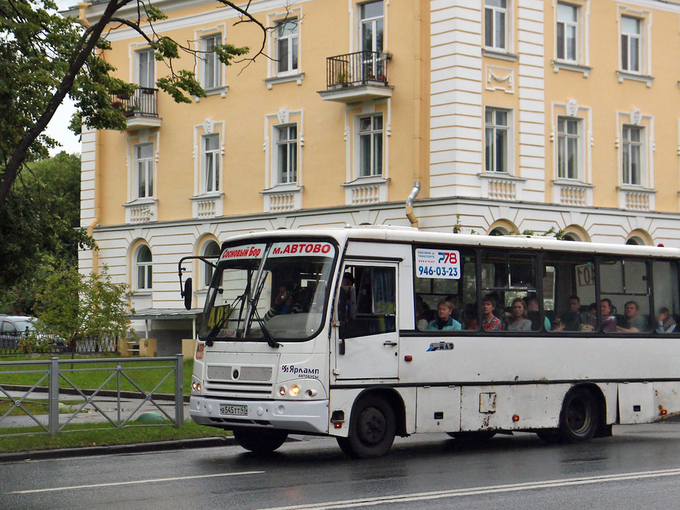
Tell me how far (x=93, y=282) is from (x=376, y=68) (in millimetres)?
10470

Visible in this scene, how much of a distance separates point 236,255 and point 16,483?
13.7 feet

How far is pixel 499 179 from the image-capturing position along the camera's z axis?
34.8 metres

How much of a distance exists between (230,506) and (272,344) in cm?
390

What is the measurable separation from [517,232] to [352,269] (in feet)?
66.5

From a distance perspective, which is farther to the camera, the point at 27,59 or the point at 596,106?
the point at 596,106

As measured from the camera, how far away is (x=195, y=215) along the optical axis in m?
41.2

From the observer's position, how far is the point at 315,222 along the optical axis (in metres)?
37.1

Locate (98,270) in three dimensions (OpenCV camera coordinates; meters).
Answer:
(-8.82, 0.56, 44.71)

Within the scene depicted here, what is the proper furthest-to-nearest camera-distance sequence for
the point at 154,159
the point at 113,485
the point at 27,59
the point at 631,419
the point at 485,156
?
the point at 154,159 > the point at 485,156 > the point at 27,59 > the point at 631,419 > the point at 113,485

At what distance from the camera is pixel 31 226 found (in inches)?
918

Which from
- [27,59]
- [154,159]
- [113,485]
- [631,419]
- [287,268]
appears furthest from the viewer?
[154,159]

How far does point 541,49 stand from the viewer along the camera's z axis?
118ft

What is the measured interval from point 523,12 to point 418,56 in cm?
361

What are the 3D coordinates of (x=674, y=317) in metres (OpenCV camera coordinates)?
(5.18, 0.96, 18.64)

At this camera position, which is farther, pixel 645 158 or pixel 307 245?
pixel 645 158

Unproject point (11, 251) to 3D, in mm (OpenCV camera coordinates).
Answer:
(-6231, -57, 23319)

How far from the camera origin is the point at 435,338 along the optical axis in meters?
15.6

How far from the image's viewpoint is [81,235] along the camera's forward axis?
25461 mm

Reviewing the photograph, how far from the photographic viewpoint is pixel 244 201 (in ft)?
130

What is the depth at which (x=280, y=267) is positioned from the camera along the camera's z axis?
1492cm

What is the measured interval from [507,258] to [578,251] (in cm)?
144

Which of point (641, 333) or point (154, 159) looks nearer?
point (641, 333)
